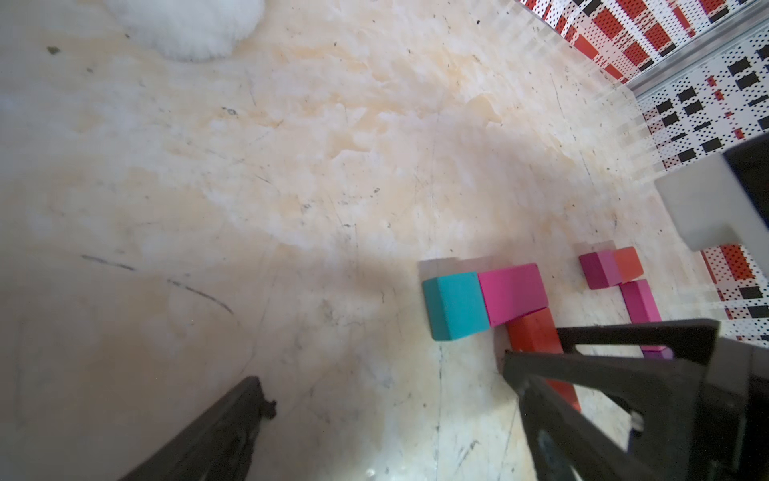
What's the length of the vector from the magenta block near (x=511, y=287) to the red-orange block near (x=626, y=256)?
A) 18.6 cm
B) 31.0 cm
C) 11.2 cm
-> A) 18.6 cm
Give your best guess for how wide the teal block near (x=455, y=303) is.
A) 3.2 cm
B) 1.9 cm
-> A) 3.2 cm
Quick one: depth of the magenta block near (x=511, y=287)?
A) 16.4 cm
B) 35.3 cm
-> A) 16.4 cm
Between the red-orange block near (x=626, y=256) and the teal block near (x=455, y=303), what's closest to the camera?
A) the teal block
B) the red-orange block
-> A) the teal block
